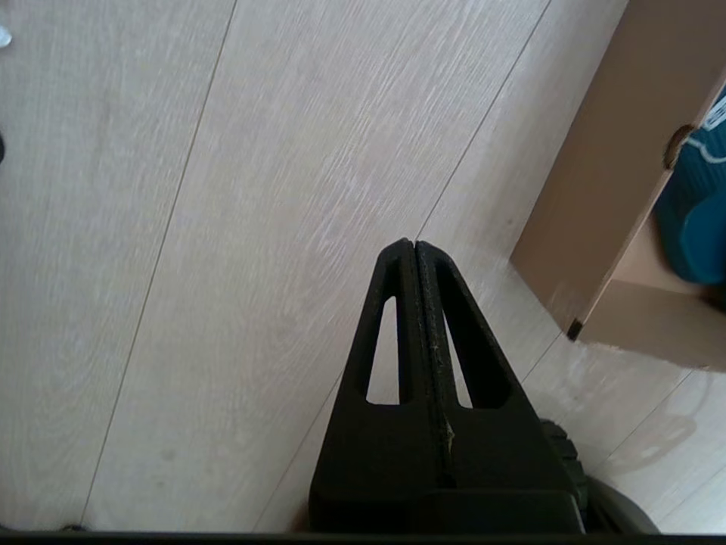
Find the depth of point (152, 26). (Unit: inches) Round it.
12 in
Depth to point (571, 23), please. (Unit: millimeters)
339 mm
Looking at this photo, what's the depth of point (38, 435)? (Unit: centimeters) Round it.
45 cm
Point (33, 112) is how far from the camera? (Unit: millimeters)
318 mm
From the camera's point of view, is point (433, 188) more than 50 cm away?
nope
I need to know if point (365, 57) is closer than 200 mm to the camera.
nope
